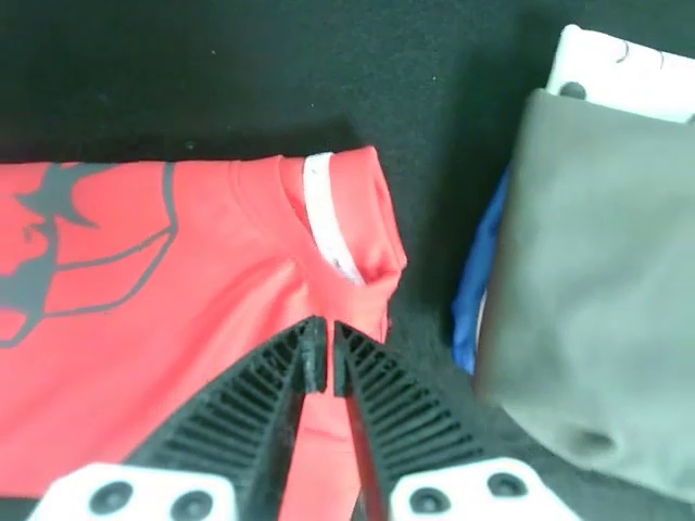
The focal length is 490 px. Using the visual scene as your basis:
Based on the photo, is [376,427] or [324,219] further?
[324,219]

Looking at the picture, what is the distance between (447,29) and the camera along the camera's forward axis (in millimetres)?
224

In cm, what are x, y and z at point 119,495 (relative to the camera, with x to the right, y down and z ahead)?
(-3.7, 3.6, 7.4)

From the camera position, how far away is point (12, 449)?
0.703ft

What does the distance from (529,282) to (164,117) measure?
17.2cm

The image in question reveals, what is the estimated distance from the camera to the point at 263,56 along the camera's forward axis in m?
0.222

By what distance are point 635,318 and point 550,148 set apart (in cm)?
6.8

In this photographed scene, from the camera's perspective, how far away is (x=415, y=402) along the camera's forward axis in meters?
0.098

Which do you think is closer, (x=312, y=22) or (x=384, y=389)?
(x=384, y=389)

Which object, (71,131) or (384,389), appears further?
(71,131)

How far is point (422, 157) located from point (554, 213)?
0.231 ft

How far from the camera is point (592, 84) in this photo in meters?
0.191

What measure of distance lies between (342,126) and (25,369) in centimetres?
17.6

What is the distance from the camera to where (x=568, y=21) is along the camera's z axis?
0.225 meters

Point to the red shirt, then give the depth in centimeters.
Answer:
[163,316], 20.4 centimeters

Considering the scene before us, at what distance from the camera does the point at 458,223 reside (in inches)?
9.03

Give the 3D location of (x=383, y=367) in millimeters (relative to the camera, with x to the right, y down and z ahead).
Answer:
(5, 24, 110)

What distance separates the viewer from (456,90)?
22.6cm
